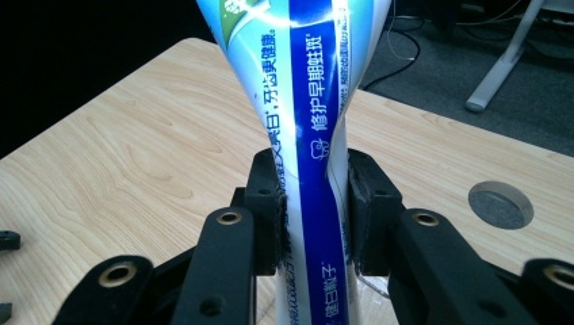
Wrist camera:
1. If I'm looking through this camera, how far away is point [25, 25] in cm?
52.4 cm
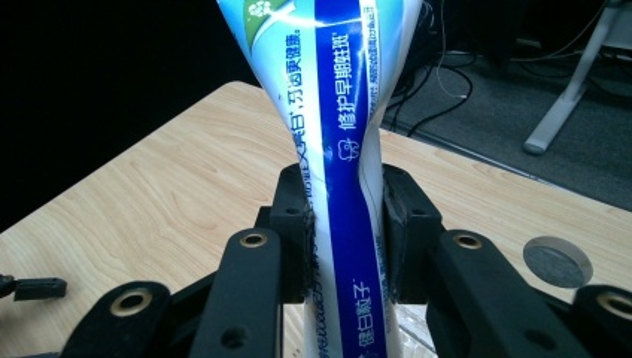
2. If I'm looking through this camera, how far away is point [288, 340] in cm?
26.4 cm
